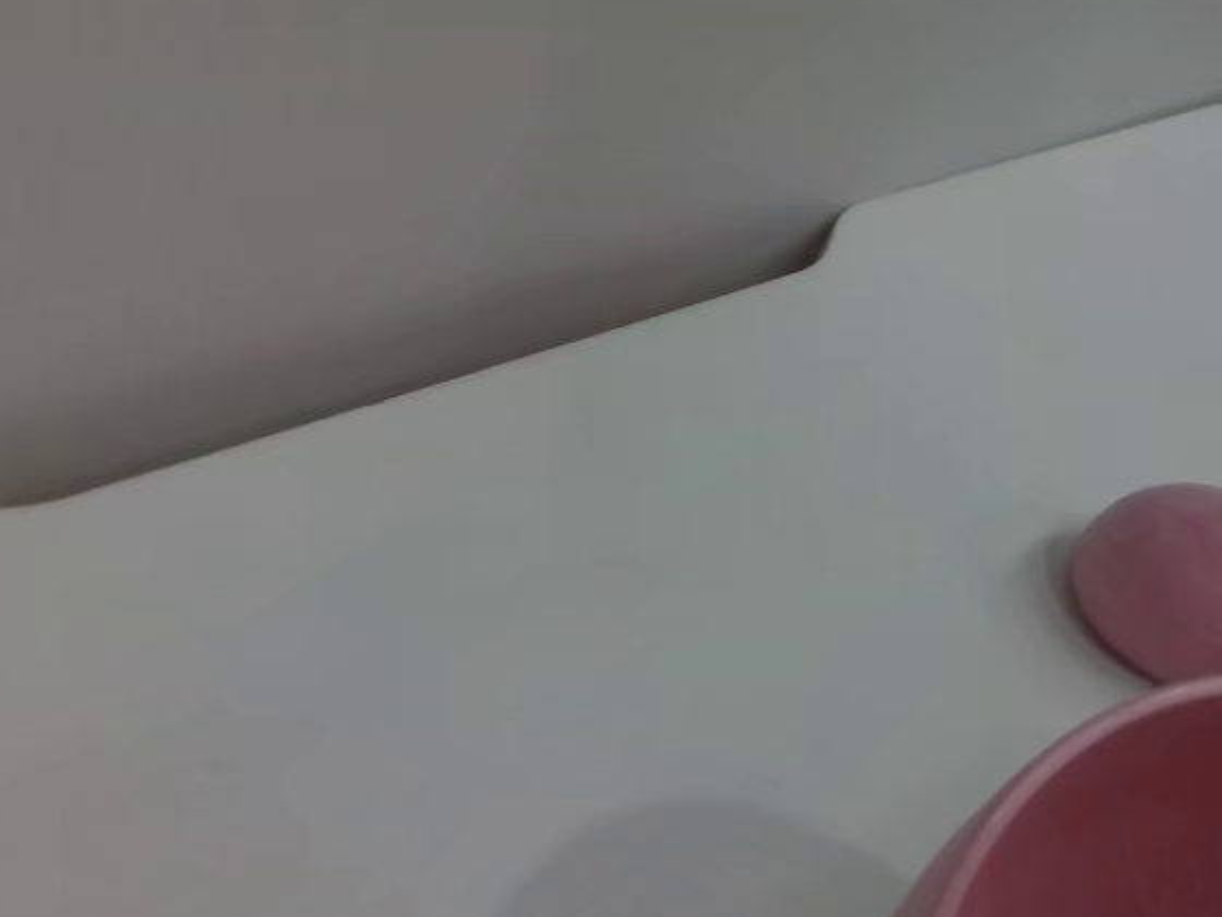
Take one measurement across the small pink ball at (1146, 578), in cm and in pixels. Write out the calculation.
Actual size ≈ 5.5 cm
Opposite edges: (1146, 490), (1146, 673)
Size in the image = 673 − 490 = 183 px
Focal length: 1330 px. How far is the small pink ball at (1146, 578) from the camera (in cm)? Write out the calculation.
Distance from the camera = focal length × actual size ÷ size in the image = 1330 × 5.5 ÷ 183 = 40.0 cm
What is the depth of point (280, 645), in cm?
33.1
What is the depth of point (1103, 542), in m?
0.407
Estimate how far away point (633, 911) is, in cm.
30.7
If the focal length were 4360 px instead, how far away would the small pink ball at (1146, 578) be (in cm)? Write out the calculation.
Distance from the camera = focal length × actual size ÷ size in the image = 4360 × 5.5 ÷ 183 = 131.0 cm
